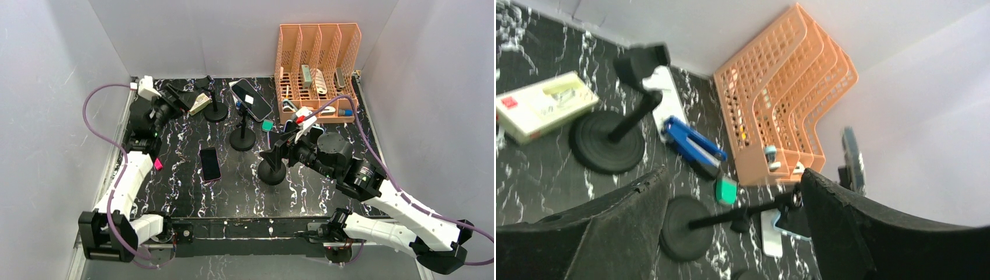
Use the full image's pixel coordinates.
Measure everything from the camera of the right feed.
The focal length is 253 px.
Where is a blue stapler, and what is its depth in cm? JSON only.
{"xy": [694, 146], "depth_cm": 49.9}
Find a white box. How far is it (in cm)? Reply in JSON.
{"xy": [542, 105], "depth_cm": 32.2}
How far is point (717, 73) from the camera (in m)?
0.69
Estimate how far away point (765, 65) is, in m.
0.58
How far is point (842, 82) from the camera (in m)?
0.77
